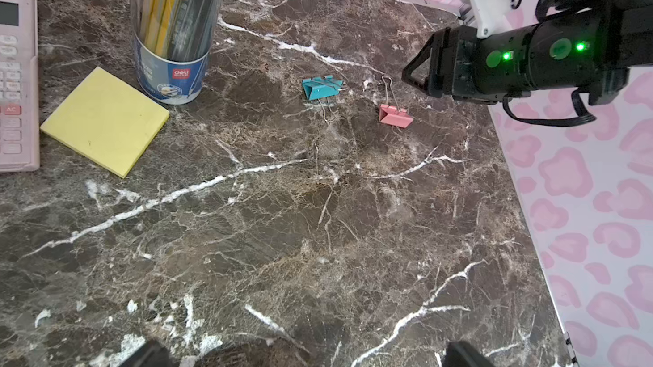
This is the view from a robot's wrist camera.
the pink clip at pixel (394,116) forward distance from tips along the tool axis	379mm
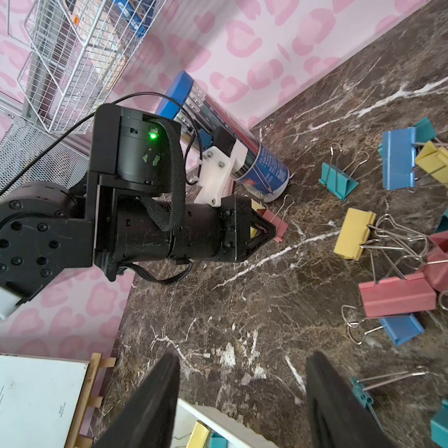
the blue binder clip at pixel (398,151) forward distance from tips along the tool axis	173mm
